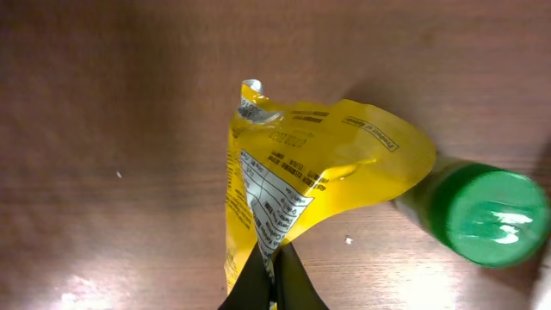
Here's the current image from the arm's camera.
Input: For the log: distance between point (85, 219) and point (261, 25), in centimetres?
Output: About 23.8 cm
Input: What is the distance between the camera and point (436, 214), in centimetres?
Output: About 19.2 cm
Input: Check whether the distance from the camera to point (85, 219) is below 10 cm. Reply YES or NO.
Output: NO
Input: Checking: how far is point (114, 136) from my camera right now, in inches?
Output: About 9.8 in
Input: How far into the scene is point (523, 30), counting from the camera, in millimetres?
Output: About 251 mm
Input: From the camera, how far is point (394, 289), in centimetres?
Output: About 27.8 cm
